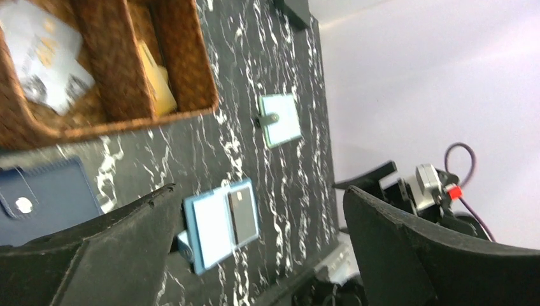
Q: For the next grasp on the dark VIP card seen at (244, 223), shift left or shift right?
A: Left, judging by the image.
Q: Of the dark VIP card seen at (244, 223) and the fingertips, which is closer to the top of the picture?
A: The fingertips are nearer the top of the picture than the dark VIP card seen at (244, 223).
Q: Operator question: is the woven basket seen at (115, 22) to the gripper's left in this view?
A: yep
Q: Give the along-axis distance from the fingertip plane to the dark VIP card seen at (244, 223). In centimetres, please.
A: 12.3 centimetres or so.
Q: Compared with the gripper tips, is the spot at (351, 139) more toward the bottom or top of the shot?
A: The spot at (351, 139) is closer to the top edge than the gripper tips.
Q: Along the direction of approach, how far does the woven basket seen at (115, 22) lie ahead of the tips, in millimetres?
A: The woven basket seen at (115, 22) is 171 millimetres ahead.
